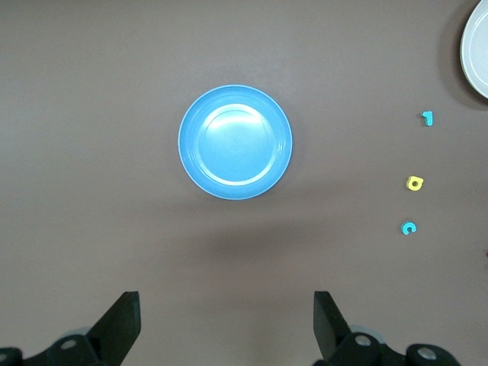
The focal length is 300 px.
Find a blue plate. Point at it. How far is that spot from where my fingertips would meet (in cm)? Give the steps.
Where the fingertips would meet: at (227, 298), depth ≈ 16.4 cm
Blue plate: at (234, 139), depth ≈ 52.9 cm
Ahead = object depth - fingertip depth = 52.9 - 16.4 = 36.5 cm
Right of the fingertips ≈ -1.1 cm
Down from the fingertips ≈ -14.6 cm
Distance = sqrt(ahead^2 + right^2 + down^2) = sqrt(36.5^2 + (-1.1)^2 + (-14.6)^2) = 39.3 cm
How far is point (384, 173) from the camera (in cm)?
53.9
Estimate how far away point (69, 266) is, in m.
0.578
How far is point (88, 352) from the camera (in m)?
0.099
